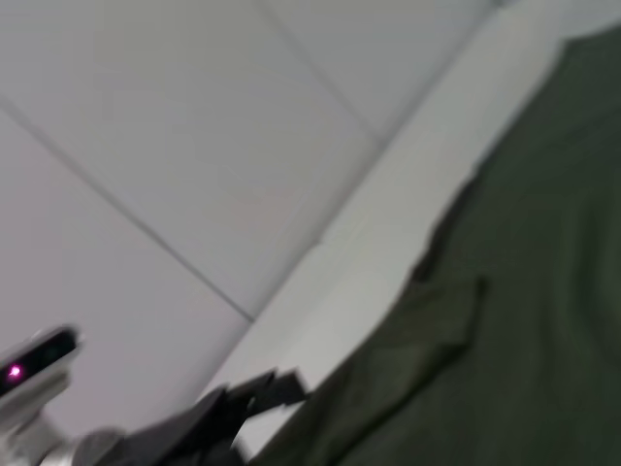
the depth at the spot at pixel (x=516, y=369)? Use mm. Depth: 408 millimetres.
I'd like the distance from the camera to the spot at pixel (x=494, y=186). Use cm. Roughly 62.4 centimetres from the viewpoint.
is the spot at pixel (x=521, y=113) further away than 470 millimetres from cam yep
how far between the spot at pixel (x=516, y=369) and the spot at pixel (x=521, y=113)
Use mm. Roughly 397 millimetres in a straight line.
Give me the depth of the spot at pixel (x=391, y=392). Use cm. Roughly 48.7 centimetres.
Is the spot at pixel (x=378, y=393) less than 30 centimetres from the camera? nope
